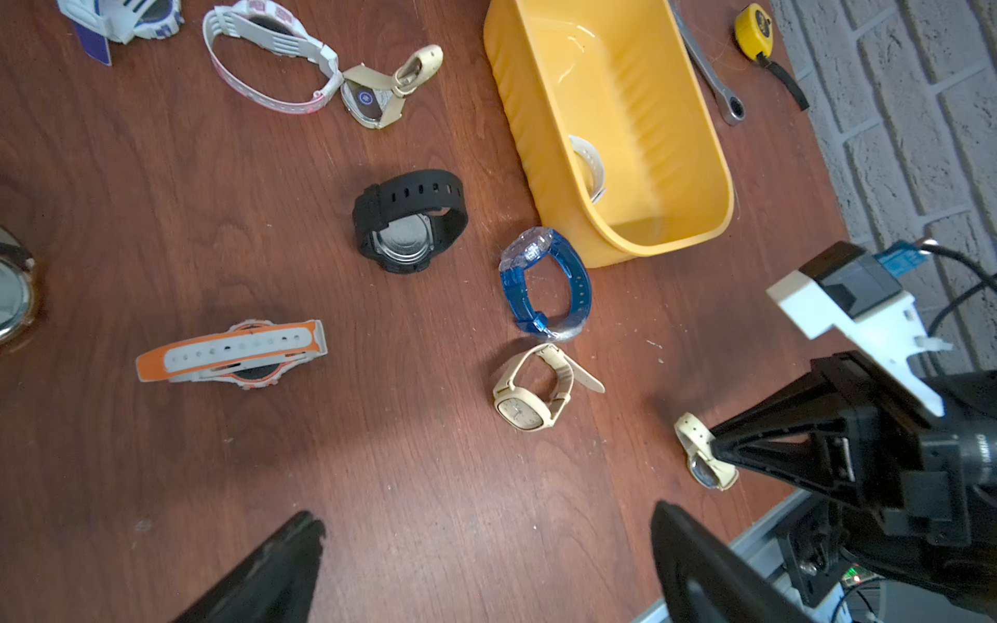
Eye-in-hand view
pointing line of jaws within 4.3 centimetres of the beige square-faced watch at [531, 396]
nope
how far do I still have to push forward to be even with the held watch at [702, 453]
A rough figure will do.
14 centimetres
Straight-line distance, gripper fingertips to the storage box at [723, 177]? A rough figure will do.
32 centimetres
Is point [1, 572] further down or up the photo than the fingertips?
down
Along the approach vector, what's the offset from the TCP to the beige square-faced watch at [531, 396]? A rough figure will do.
11 centimetres
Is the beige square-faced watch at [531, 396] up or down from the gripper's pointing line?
down
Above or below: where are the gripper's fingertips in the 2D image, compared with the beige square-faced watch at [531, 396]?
below
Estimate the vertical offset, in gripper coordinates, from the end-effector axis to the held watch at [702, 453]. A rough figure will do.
13 centimetres down
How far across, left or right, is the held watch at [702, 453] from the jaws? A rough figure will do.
17 centimetres to the right
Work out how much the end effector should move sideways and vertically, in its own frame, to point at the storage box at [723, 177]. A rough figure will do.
19 centimetres to the right, then 5 centimetres up
